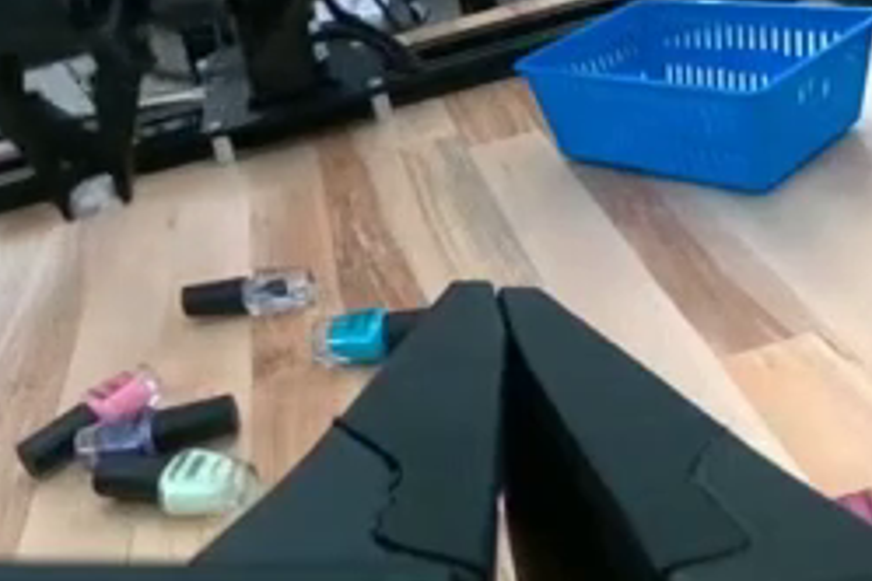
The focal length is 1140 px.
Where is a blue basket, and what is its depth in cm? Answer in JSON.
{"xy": [705, 92], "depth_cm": 50.4}
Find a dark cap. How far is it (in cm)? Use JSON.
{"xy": [127, 477], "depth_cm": 41.2}
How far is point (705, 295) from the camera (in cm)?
45.4
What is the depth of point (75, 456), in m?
0.45
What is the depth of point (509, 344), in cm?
9.0
